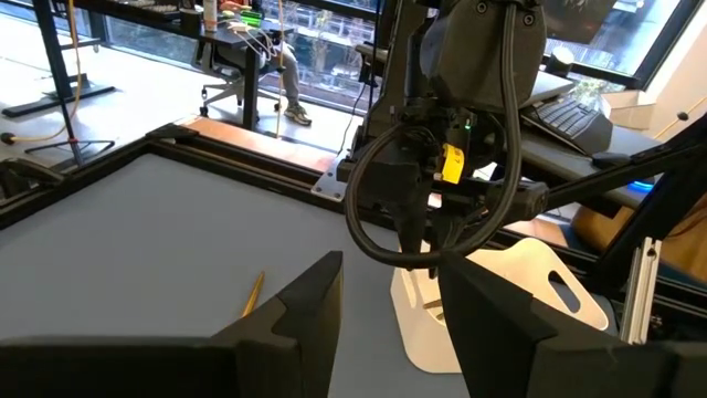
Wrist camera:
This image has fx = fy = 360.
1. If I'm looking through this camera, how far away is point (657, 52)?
I'd estimate 2.685 m.
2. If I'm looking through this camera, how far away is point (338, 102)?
I'd estimate 3.376 m.
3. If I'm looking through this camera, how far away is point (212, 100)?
I'd estimate 2.627 m.
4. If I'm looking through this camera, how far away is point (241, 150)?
I'd estimate 0.607 m.
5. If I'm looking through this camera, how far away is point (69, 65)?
I'd estimate 2.541 m.
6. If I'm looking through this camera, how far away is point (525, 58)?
I'd estimate 0.193 m.
